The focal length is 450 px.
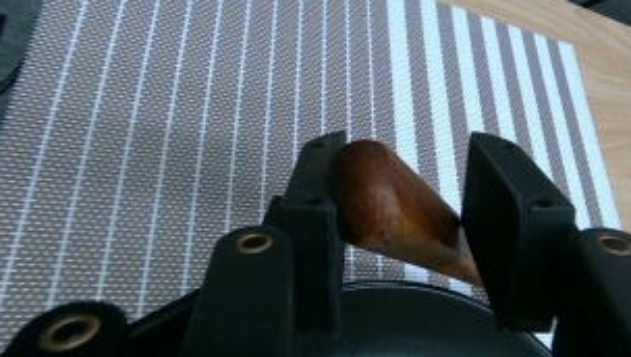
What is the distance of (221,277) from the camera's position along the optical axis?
0.07 m

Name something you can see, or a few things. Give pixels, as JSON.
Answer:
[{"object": "brown wooden handle", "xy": [382, 198]}]

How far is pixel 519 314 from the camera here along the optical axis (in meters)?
0.08

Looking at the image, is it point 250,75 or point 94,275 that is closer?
point 94,275

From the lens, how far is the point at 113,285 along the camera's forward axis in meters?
0.16

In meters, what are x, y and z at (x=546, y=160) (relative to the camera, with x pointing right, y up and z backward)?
(0.134, 0.010, -0.248)

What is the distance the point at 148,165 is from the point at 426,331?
121 mm

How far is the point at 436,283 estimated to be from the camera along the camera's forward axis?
0.639ft

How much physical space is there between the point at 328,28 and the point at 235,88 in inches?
2.48

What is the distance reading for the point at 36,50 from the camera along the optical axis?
0.17 metres

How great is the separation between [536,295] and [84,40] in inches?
7.19

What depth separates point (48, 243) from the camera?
15.5 centimetres

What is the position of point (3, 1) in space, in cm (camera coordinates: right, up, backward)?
(-51.1, 29.4, -78.7)

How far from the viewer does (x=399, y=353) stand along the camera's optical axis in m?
0.17

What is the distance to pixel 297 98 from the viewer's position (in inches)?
8.11

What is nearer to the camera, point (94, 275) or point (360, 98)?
point (94, 275)

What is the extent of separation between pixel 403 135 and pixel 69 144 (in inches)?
5.50

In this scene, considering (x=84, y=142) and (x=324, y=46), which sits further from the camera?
(x=324, y=46)
